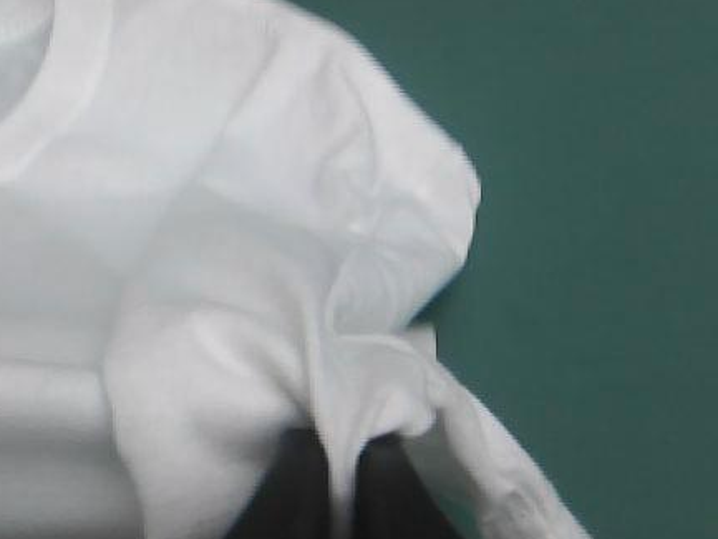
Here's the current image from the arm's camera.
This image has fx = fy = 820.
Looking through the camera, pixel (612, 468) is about 31.1cm away.
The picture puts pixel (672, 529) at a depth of 30.6cm.
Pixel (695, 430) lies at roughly 31.4cm from the camera.
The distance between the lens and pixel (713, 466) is 31.1cm.
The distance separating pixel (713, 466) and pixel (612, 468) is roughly 3.7cm.
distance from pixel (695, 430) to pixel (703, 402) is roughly 1.1cm
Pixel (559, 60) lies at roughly 34.7cm from the camera.
